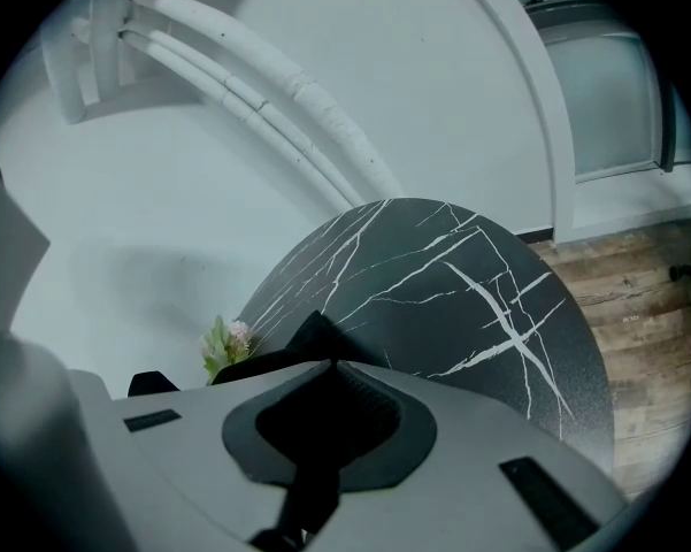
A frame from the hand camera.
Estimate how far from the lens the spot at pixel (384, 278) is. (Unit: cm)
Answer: 17.7
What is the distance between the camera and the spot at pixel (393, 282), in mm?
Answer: 165
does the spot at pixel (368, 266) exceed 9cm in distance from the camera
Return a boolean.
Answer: true
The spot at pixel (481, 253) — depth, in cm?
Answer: 11.6
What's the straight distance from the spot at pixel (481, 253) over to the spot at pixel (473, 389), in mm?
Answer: 96
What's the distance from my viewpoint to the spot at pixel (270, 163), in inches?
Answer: 28.5
